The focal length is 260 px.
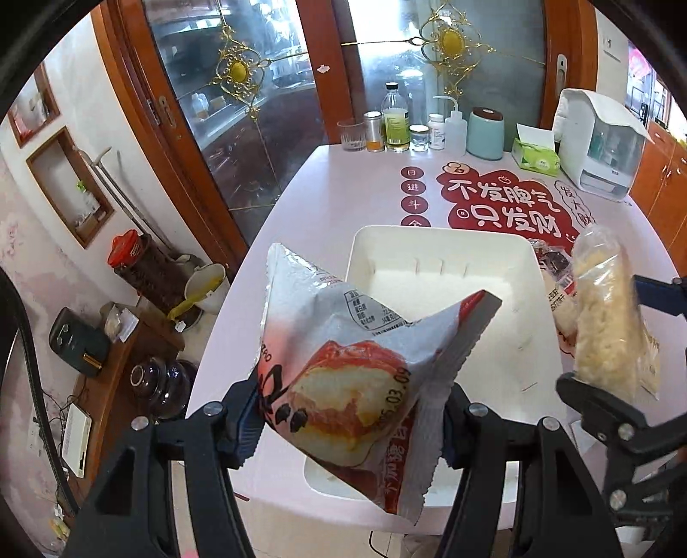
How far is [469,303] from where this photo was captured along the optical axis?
71mm

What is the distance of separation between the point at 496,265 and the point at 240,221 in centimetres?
113.5

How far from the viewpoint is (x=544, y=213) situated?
1.426 ft

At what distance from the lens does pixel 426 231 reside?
1.085ft

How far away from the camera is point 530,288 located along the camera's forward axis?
0.28m

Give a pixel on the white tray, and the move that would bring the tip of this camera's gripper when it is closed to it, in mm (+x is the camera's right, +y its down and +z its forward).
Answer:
(429,240), offset (119, -103, 210)

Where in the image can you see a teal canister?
(485, 132)

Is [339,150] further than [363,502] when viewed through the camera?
Yes

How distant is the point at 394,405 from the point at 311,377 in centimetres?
2.5

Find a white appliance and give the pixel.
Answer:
(600, 141)

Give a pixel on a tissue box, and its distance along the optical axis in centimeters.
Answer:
(534, 159), 50.2 centimeters

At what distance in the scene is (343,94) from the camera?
60.2 cm

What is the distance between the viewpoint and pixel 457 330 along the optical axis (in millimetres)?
71

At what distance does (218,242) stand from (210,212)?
0.555 feet

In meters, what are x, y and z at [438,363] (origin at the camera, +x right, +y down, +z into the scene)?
(0.027, 0.021, 0.070)

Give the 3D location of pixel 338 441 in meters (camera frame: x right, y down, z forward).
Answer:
(-0.001, 0.044, 0.068)

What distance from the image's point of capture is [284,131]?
773 millimetres

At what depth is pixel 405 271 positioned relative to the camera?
39.1 cm

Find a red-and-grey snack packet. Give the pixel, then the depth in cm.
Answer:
(344, 365), 7.0 cm

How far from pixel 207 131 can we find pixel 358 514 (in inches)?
45.94

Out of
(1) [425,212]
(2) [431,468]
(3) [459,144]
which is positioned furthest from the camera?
(3) [459,144]

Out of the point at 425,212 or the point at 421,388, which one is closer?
the point at 421,388
